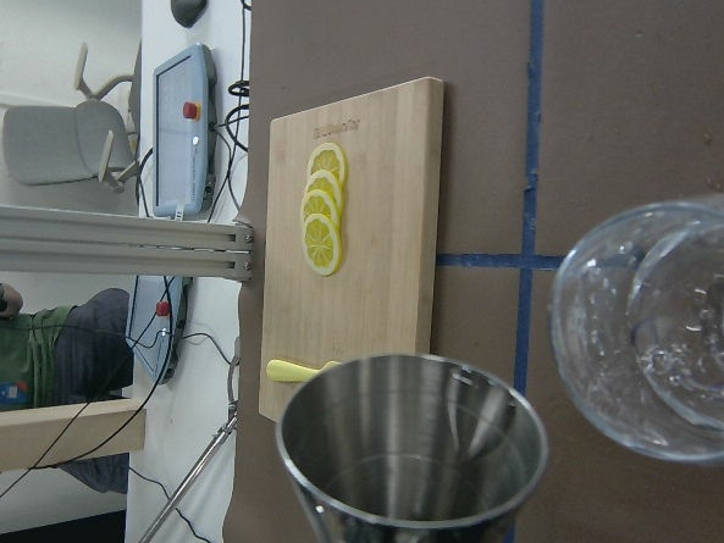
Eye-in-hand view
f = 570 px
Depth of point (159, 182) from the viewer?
44.4 in

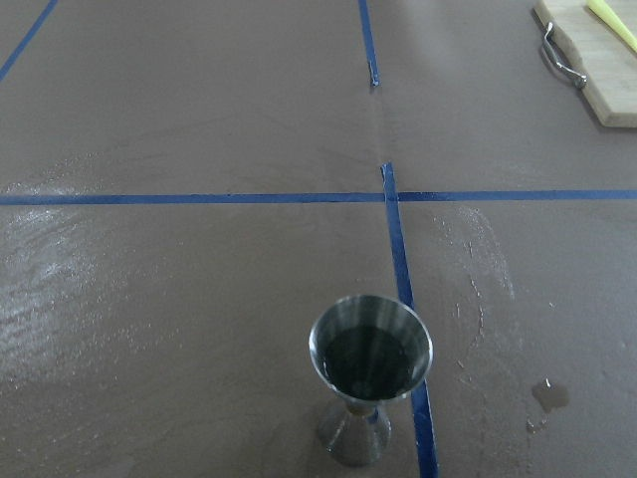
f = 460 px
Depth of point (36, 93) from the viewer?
18.8 in

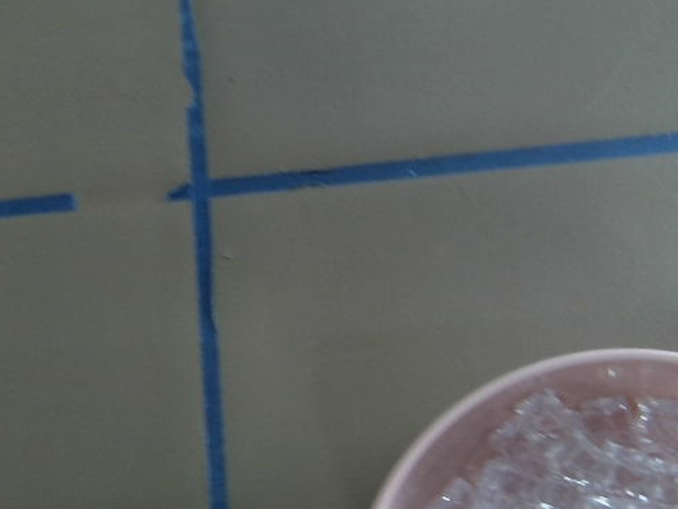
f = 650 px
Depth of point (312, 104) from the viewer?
13.7 in

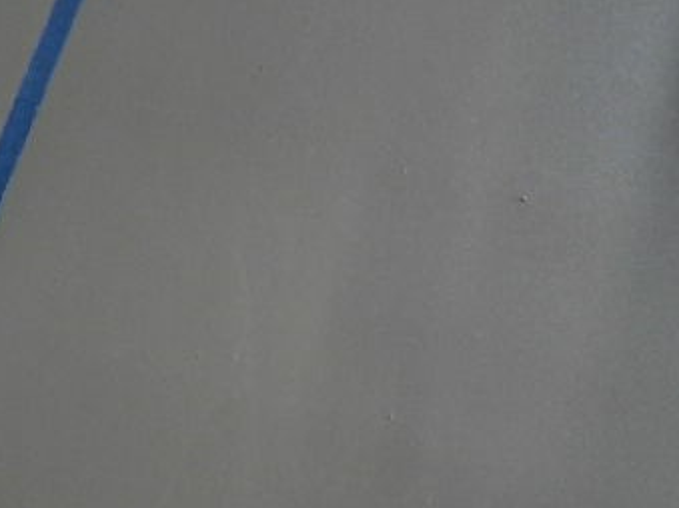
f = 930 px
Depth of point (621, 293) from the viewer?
10.9 in

